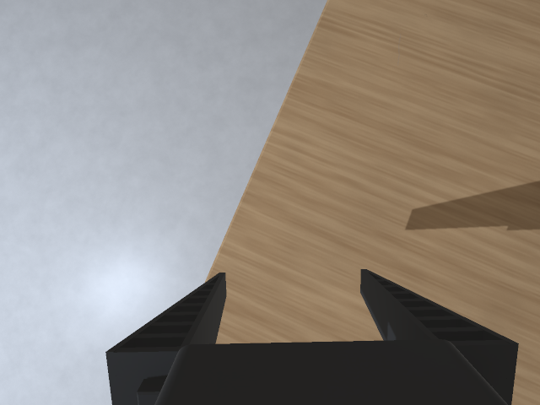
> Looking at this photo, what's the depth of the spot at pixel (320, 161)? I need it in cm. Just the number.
25.3
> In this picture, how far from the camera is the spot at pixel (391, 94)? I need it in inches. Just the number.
10.0
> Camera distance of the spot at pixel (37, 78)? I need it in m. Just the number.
1.146
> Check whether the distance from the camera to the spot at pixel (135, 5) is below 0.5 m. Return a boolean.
false
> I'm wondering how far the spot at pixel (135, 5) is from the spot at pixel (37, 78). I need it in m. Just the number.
0.424
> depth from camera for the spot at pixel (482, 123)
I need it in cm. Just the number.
24.7
